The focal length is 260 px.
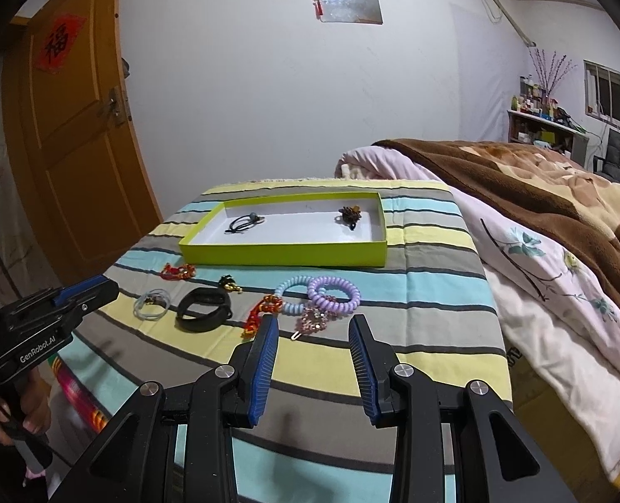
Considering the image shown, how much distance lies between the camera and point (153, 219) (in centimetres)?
104.4

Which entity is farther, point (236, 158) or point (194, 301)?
point (236, 158)

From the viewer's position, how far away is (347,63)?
1.152 metres

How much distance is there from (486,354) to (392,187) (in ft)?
1.247

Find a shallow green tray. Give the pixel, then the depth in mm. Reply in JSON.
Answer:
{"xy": [283, 253], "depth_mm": 300}

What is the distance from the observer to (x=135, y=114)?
1.018 m

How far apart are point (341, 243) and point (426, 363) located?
154 mm

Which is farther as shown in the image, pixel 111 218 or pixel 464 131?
pixel 464 131

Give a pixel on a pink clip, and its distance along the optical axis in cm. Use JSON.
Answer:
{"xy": [310, 321], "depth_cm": 23.5}

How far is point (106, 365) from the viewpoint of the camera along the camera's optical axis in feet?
0.645

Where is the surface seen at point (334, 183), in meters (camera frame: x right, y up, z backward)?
(0.053, 0.143, -0.528)

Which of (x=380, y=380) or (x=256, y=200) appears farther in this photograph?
(x=256, y=200)

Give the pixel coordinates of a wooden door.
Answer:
(71, 144)

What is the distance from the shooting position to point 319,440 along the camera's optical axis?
0.141m

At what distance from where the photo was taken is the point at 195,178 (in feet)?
4.315

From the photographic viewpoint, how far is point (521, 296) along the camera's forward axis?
1.083ft

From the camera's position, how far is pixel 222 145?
1.263m

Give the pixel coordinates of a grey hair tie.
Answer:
(151,303)

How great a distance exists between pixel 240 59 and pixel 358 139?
0.830m

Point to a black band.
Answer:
(205, 309)

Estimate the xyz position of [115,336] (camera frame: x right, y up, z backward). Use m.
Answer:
(-0.239, -0.102, -0.235)

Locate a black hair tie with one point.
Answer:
[244, 222]

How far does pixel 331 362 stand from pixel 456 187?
22.93 inches
